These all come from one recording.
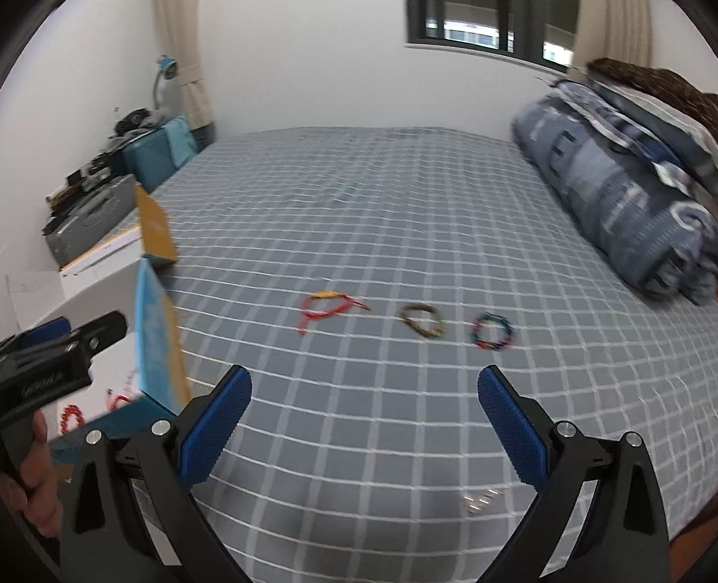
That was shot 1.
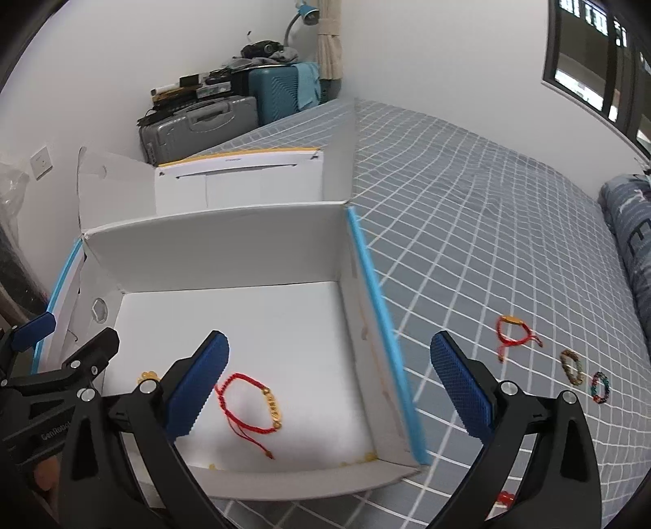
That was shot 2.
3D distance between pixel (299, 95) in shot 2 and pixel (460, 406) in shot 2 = 120.6 cm.
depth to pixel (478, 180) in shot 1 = 75.5 cm.
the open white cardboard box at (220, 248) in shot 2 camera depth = 25.3 cm.
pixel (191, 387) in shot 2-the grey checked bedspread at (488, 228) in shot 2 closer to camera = Pixel (191, 387) in shot 2.
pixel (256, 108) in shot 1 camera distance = 104.5 cm.
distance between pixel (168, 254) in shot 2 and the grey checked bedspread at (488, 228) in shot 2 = 58.3 cm.
